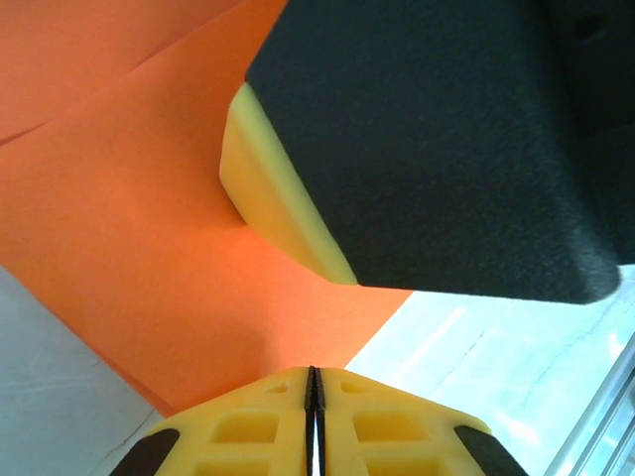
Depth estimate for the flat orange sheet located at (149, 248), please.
about 8.4 centimetres
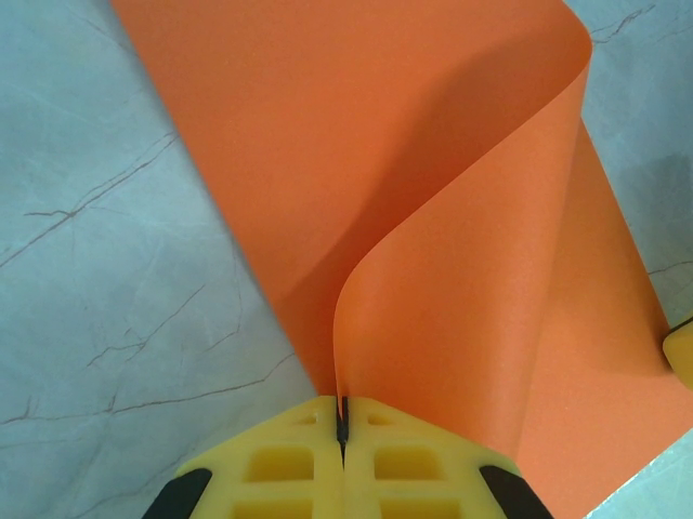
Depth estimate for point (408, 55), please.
about 9.9 centimetres
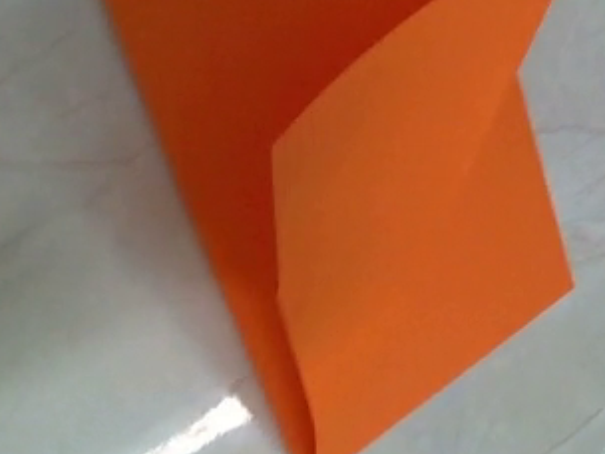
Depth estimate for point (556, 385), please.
about 20.8 centimetres
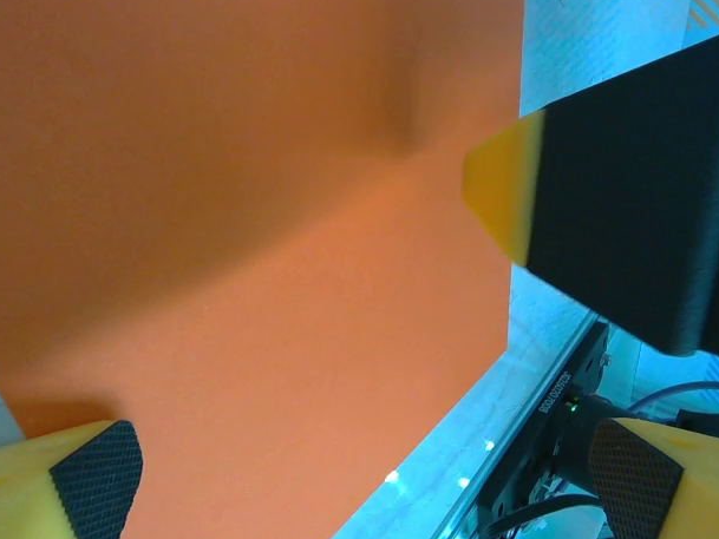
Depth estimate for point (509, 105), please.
about 18.3 centimetres
